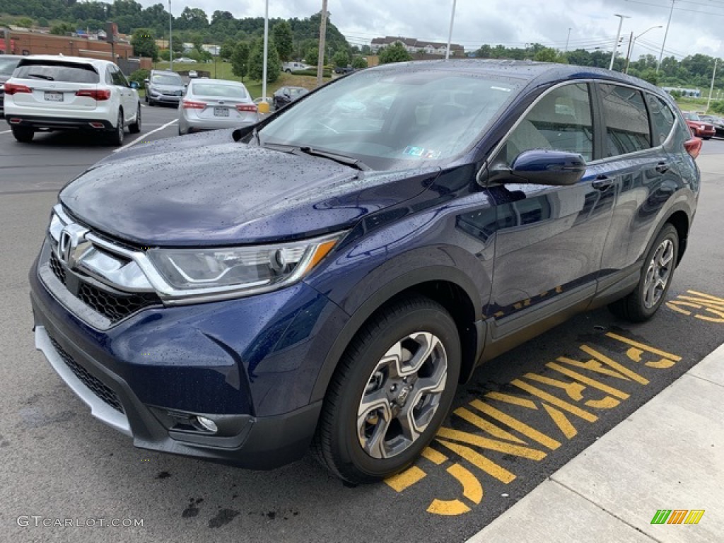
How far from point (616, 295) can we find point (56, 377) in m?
3.37

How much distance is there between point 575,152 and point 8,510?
3153 mm

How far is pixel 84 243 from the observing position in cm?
221

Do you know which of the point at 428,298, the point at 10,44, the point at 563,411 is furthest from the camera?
the point at 10,44

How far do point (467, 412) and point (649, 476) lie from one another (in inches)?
35.0

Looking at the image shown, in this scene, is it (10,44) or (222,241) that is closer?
(222,241)

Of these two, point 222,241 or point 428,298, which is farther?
point 428,298

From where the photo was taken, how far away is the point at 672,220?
440cm

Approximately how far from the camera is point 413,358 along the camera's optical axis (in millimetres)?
2486

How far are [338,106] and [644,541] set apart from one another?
8.65 ft

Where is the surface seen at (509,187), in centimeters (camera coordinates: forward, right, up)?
(274, 67, 38)

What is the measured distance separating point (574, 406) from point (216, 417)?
2.12 metres

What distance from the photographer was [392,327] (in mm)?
2279

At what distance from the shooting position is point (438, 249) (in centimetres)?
239

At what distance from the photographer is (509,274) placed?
2.81 m

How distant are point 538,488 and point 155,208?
194cm

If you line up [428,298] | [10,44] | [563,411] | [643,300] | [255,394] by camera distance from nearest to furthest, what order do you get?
[255,394] < [428,298] < [563,411] < [643,300] < [10,44]

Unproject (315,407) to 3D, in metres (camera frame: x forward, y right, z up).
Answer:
(2.10, -0.16, -0.48)

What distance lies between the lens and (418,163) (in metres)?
2.70

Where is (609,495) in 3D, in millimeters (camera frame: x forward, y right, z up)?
(2537, 1047, -948)

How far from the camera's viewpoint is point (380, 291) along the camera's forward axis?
218cm

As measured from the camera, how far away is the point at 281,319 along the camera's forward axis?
1944mm

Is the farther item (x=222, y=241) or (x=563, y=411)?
(x=563, y=411)
